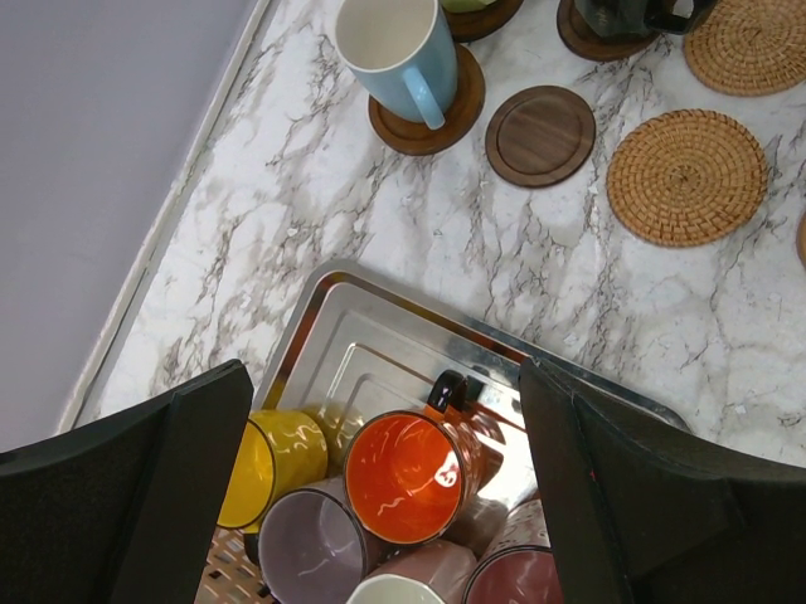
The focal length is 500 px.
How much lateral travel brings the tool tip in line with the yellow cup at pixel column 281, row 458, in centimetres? 8.7 cm left or so.
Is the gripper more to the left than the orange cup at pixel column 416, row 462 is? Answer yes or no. Yes
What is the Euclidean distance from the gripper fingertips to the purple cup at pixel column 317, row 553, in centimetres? The purple cup at pixel column 317, row 553 is 32.4 cm away.
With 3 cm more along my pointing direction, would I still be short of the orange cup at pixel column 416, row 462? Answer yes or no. Yes
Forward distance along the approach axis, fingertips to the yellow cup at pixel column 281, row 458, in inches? The yellow cup at pixel column 281, row 458 is 2.8 in ahead.
